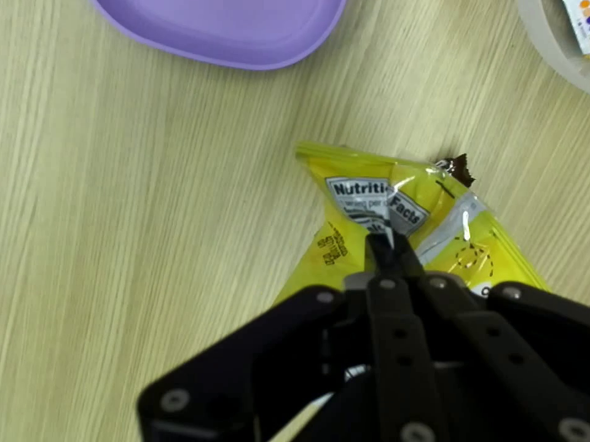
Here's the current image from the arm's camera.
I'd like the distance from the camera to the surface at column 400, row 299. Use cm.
Close to 11.4 cm.

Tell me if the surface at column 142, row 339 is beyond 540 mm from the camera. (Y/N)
N

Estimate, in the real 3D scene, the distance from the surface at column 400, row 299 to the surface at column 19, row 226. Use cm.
About 37.5 cm apart.

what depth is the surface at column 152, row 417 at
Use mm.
Approximately 81 mm.

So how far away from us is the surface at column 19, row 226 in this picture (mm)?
Maybe 385 mm.

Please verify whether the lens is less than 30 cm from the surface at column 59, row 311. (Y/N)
N

